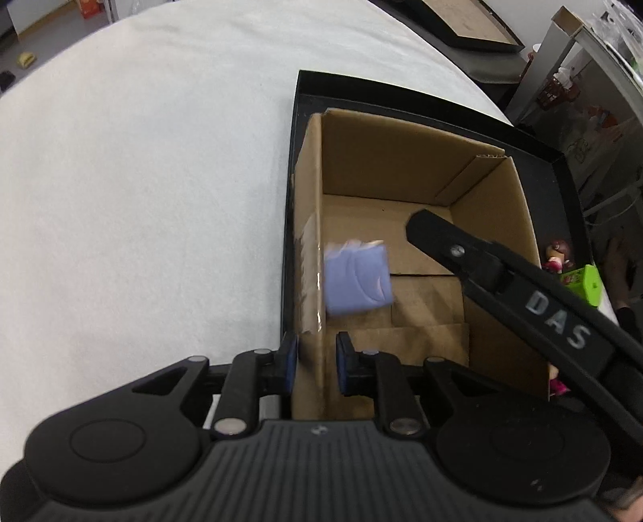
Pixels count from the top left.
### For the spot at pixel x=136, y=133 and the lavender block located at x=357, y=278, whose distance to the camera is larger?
the spot at pixel x=136, y=133

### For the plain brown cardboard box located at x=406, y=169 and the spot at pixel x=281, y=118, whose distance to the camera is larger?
the spot at pixel x=281, y=118

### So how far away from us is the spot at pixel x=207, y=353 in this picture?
20.2 cm

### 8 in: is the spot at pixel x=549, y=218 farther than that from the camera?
yes

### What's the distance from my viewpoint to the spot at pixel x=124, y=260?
20.8 cm

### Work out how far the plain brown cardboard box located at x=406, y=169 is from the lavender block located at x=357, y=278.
9.0 cm

